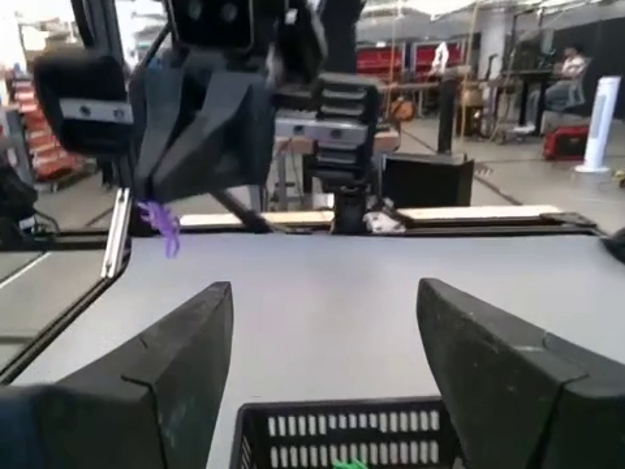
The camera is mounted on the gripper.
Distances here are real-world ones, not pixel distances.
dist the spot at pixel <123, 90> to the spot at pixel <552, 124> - 4849 millimetres
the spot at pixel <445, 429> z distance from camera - 289 millimetres
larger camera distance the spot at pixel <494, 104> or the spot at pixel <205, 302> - the spot at pixel <494, 104>
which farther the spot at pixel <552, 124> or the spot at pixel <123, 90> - the spot at pixel <552, 124>
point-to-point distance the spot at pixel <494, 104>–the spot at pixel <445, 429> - 4612 millimetres
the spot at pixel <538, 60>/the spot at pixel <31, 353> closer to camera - the spot at pixel <31, 353>
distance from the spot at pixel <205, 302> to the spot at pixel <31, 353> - 450 millimetres
